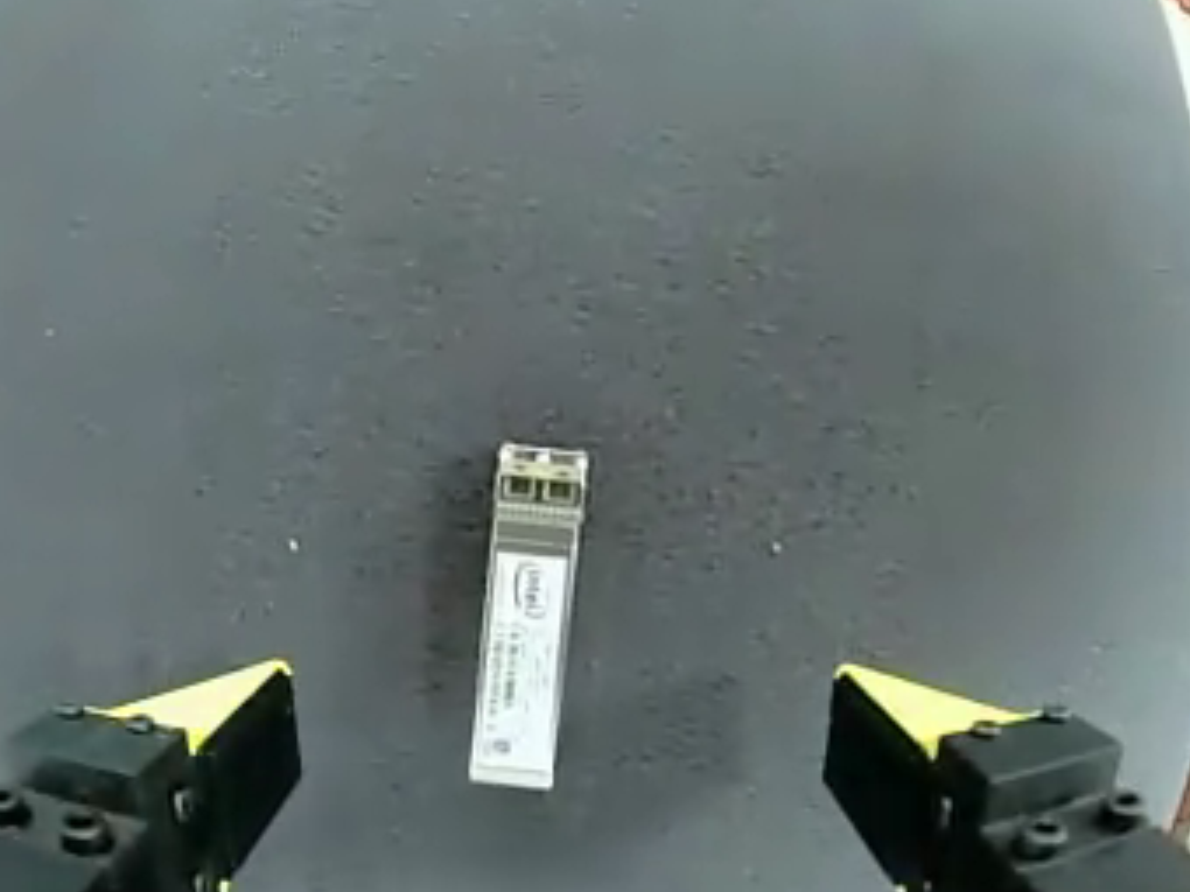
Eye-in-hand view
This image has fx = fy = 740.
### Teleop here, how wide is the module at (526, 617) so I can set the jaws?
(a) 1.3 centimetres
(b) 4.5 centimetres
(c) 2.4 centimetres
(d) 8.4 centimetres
a

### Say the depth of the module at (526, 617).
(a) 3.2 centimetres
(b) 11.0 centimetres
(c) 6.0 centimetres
b

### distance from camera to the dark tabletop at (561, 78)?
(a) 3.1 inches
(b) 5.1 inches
b

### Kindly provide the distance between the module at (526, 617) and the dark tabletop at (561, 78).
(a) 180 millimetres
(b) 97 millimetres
b

